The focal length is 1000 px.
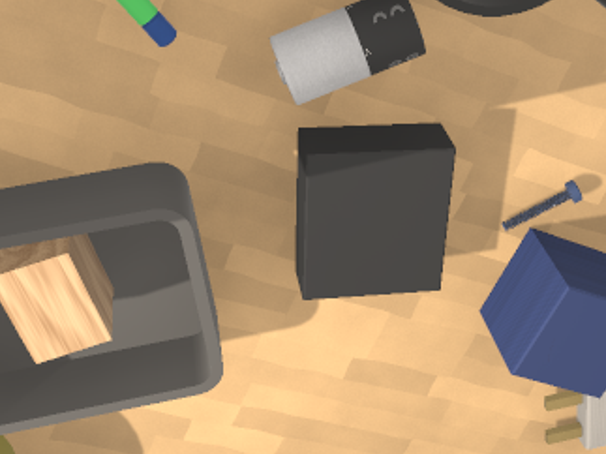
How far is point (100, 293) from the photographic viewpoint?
1.257 feet

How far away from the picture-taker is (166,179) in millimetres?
374

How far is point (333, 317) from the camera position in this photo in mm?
435

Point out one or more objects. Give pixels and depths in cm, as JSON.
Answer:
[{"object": "tray", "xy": [132, 263], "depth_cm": 40.2}, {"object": "cube", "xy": [565, 314], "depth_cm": 39.3}, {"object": "battery", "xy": [348, 45], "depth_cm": 34.4}, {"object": "bolt", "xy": [546, 205], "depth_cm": 41.3}, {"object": "block", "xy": [55, 295], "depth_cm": 36.4}, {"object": "box", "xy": [372, 209], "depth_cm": 38.0}]

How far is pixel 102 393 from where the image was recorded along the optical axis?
401mm

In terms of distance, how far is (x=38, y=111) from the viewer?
36.7cm

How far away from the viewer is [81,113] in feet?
1.21

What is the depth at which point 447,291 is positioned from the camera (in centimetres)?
43.6

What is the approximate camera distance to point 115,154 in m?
0.38
